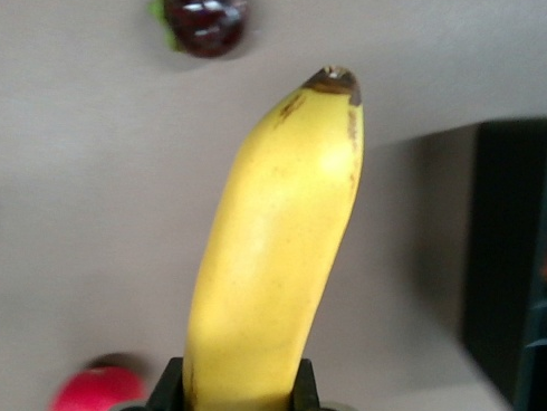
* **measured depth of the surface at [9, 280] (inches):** 14.0
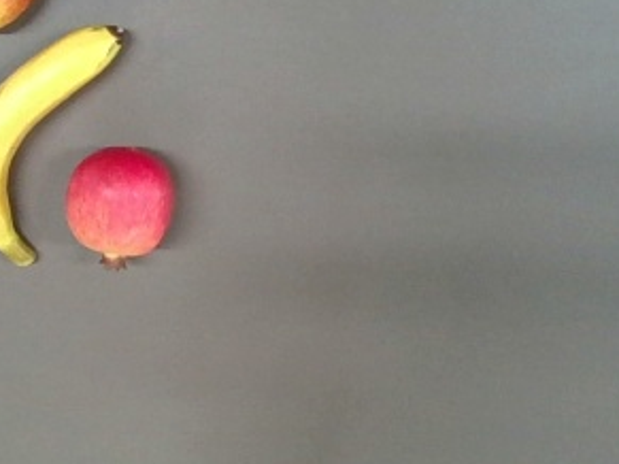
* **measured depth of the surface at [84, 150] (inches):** 23.6
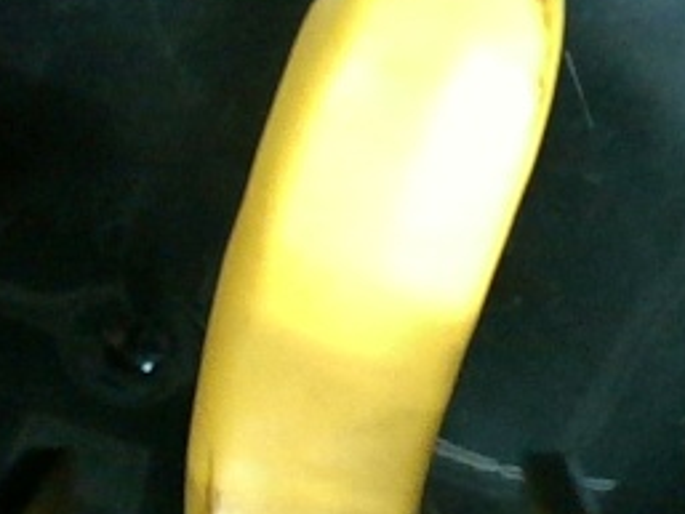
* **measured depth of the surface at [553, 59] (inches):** 5.0
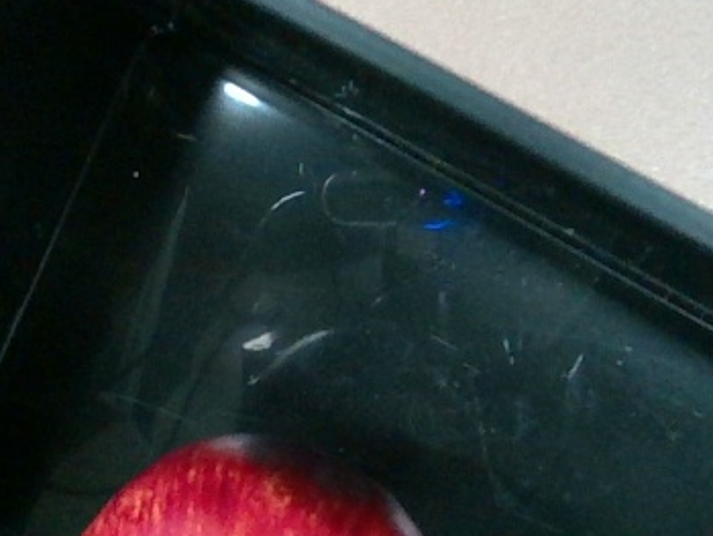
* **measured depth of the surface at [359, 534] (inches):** 5.1
